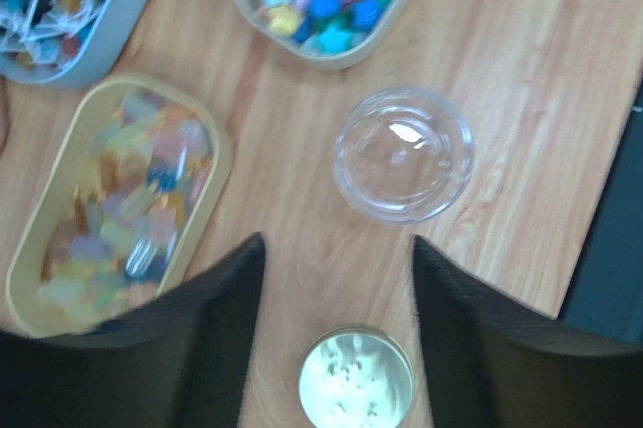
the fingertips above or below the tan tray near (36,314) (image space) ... Above
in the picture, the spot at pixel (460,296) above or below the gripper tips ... Below
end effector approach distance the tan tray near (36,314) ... 4.6cm
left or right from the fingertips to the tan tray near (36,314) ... Left
